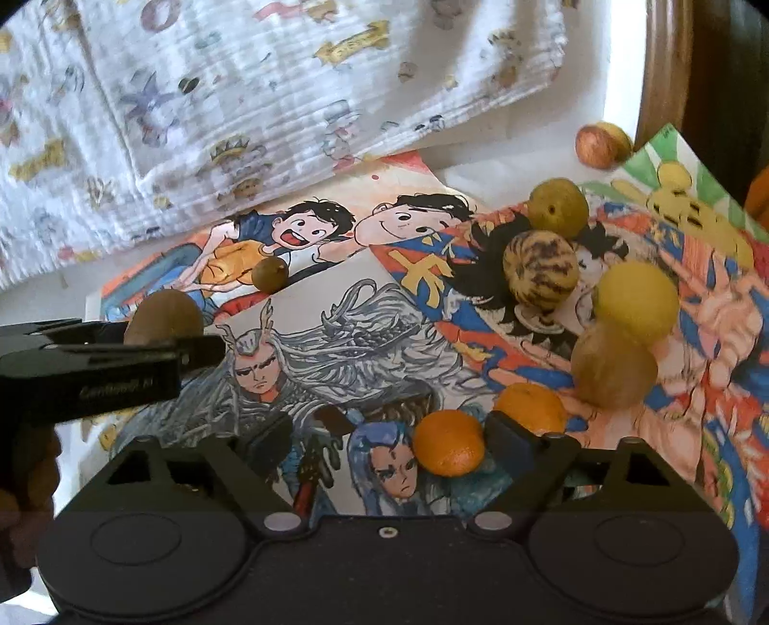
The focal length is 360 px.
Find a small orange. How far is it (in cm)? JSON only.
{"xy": [450, 448], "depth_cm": 14.7}
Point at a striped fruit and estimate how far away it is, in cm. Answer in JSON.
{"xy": [540, 265], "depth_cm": 20.1}
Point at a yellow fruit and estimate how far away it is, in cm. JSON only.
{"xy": [634, 296], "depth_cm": 17.6}
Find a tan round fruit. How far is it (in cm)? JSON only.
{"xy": [167, 315], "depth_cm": 18.0}
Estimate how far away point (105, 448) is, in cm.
16.4
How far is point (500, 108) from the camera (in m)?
0.37
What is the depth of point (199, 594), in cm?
3.5
